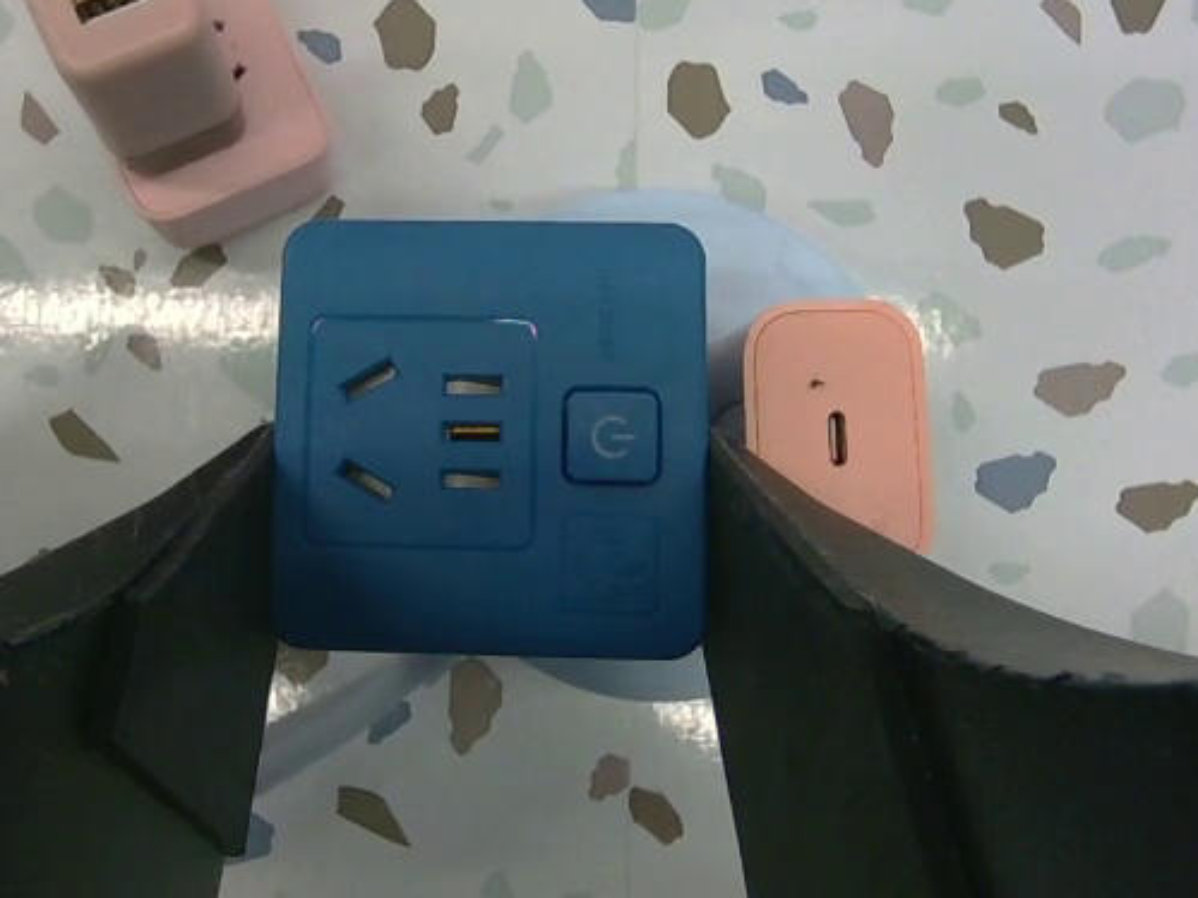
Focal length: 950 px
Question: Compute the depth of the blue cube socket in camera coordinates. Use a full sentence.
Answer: The z-distance from the camera to the blue cube socket is 129 mm.

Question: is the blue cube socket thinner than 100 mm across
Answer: Yes

